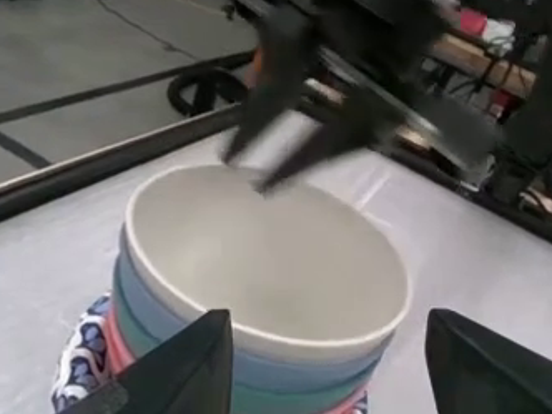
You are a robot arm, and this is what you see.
Give the along-axis distance from the fingertip plane to the cream bowl near <261, 265>. A rough figure will do.
=> ~19 cm
What direction, left or right, puts the gripper in line with the cream bowl near <261, 265>?
=> Left
